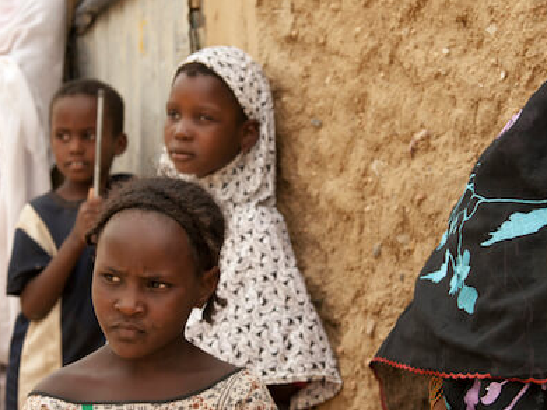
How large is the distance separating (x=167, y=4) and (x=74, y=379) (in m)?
1.89

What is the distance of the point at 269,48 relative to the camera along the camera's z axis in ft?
9.32

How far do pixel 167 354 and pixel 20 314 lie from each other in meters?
1.28

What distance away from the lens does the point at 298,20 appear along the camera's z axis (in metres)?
2.74

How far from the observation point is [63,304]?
2915 mm

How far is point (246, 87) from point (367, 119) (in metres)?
0.40

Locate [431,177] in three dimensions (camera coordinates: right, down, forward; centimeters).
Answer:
(42, -7, 231)

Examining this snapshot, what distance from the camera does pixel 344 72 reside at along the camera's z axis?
2.58 metres

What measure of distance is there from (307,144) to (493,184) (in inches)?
42.2

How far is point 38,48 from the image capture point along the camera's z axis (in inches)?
146

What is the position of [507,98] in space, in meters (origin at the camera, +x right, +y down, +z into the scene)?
(0.58, -0.26, 2.15)

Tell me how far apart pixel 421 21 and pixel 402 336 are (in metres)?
0.97

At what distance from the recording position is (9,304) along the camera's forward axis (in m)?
3.41

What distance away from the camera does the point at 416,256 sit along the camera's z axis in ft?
7.66

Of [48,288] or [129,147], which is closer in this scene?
[48,288]

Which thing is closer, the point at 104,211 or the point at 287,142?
the point at 104,211

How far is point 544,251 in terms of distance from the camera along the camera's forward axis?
158cm

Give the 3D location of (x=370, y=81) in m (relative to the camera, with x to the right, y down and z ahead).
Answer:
(0.28, -0.36, 2.51)

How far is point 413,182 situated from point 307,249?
1.57 ft

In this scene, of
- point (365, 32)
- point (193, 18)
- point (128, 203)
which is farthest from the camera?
point (193, 18)

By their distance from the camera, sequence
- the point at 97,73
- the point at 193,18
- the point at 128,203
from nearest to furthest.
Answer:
the point at 128,203
the point at 193,18
the point at 97,73

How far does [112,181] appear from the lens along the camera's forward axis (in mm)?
3295

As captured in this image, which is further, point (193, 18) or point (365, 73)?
point (193, 18)
